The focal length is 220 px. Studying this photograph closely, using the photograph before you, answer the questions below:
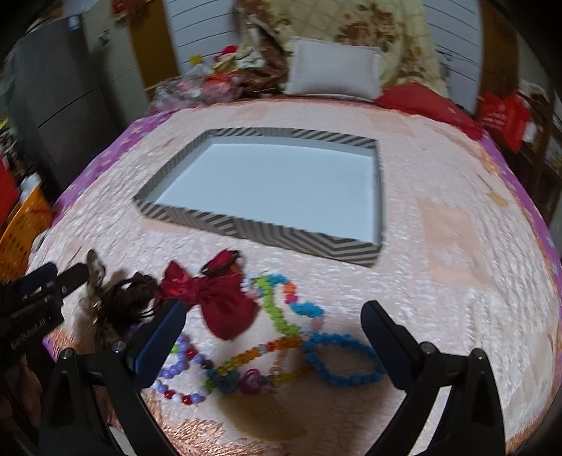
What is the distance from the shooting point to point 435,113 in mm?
422

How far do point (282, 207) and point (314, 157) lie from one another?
127mm

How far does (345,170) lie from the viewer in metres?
0.300

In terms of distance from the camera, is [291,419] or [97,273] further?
[97,273]

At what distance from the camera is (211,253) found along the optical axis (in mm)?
235

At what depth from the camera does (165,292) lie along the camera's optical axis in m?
0.191

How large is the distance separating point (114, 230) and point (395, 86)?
989mm

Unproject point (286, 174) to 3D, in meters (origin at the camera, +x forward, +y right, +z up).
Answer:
(0.306, 0.022, 0.096)

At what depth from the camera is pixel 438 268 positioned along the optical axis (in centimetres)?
18.4

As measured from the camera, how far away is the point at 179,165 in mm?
345

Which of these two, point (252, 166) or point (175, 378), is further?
point (252, 166)

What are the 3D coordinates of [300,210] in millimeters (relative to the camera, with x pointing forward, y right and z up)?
(258, 36, 35)

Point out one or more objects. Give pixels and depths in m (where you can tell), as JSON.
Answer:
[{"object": "shallow zigzag-striped cardboard tray", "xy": [281, 235], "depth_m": 0.205}, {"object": "blue bead bracelet", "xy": [344, 361]}, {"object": "red satin bow", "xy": [217, 298], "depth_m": 0.180}, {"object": "multicoloured bead string", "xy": [277, 312]}]

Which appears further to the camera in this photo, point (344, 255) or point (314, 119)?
point (314, 119)

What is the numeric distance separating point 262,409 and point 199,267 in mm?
157

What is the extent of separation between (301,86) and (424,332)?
0.930 metres

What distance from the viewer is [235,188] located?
300 mm

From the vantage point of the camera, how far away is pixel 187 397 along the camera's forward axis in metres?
0.135
